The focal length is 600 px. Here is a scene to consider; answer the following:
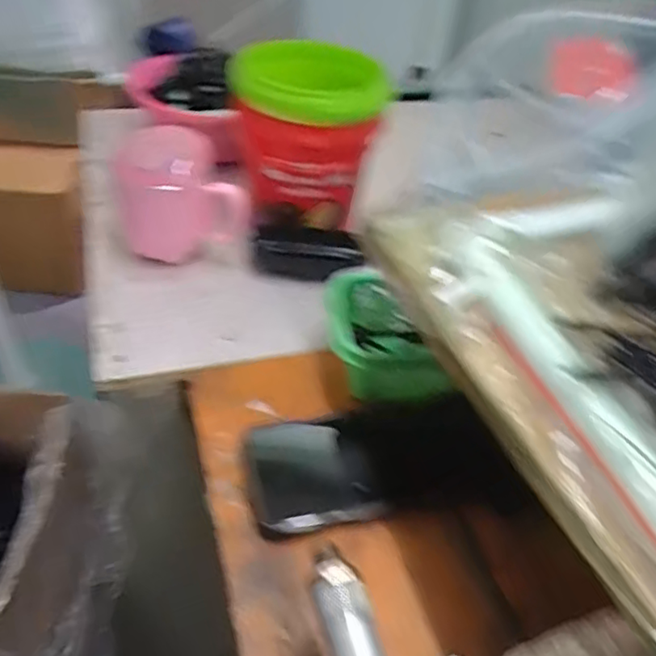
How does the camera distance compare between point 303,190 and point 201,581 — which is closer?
point 303,190

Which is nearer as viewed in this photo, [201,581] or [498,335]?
[498,335]

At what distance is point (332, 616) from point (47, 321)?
1.403m

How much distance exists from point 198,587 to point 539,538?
2.369ft

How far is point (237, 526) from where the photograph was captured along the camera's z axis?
350mm

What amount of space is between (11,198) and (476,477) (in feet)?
4.433

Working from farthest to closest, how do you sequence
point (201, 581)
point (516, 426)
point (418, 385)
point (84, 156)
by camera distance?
point (84, 156) > point (201, 581) > point (418, 385) > point (516, 426)

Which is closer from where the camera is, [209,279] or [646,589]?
[646,589]

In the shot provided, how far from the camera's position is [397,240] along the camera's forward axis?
35.1cm

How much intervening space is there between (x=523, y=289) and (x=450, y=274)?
1.52 inches

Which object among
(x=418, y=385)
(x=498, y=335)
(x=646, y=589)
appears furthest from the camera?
(x=418, y=385)

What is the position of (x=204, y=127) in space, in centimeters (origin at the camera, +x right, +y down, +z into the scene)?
(-12.3, -20.1, 59.5)

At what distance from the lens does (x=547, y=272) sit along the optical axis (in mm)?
315

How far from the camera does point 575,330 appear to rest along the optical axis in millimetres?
279

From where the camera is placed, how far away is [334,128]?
0.504 meters

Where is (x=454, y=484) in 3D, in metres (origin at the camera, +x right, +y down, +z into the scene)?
(0.079, 0.097, 0.371)

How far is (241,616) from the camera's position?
0.314 m

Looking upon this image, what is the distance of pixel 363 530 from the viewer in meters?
0.349

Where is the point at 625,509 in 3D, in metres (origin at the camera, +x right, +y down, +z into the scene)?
(0.106, 0.064, 0.211)

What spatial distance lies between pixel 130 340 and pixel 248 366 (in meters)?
0.097

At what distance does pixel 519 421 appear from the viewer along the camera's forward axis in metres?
0.250

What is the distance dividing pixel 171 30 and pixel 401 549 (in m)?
0.762

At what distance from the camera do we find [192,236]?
535 millimetres
